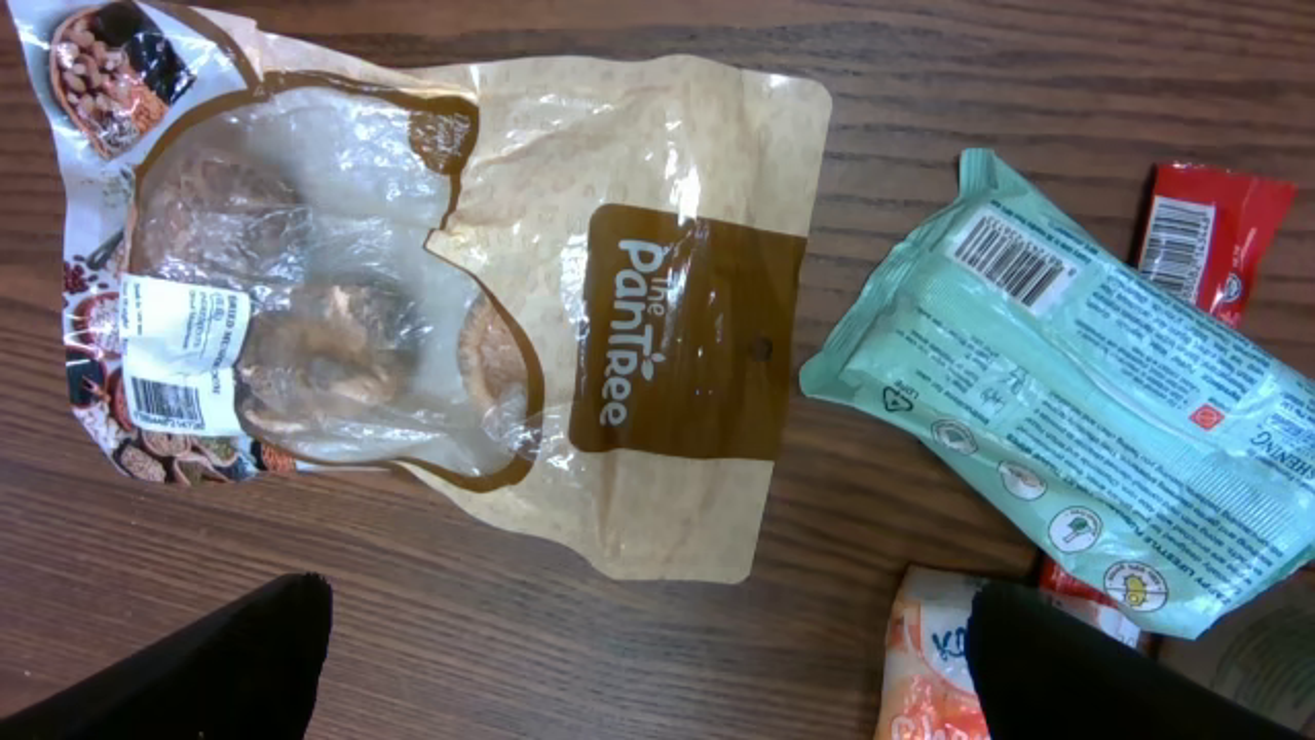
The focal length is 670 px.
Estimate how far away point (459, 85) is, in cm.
19.5
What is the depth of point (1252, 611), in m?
0.182
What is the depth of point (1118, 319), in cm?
16.4
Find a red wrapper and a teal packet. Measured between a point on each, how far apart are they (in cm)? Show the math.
Red wrapper: at (1217, 214), depth ≈ 17.8 cm
Teal packet: at (1106, 410), depth ≈ 16.6 cm
Difference in the image plane ≈ 6.4 cm
Depth difference = 17.8 − 16.6 = 1.2 cm
Straight-line distance = √(difference in the image plane² + depth difference²) = √(6.4² + 1.2²) = 6.5 cm
